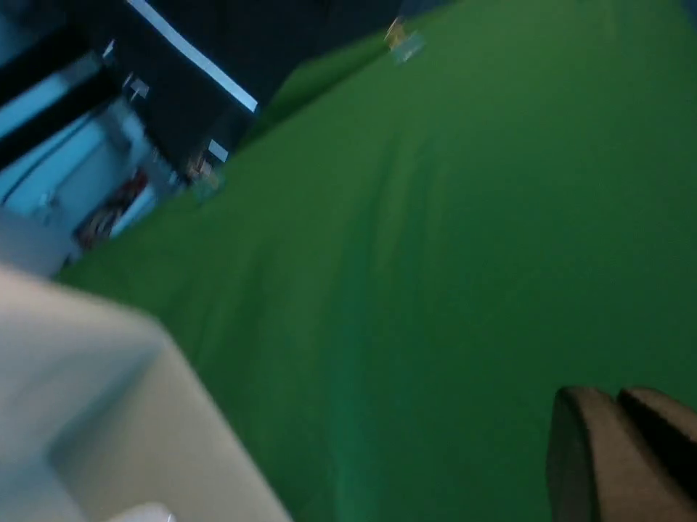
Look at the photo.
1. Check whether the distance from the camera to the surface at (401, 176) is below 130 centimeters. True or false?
True
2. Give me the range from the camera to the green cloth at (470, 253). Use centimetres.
The green cloth at (470, 253) sits about 67.0 centimeters away.
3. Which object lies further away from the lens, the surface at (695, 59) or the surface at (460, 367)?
Probably the surface at (695, 59).
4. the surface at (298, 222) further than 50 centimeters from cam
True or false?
True
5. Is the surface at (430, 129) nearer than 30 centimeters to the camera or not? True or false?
False
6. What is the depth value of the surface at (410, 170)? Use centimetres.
67.2 centimeters or so.
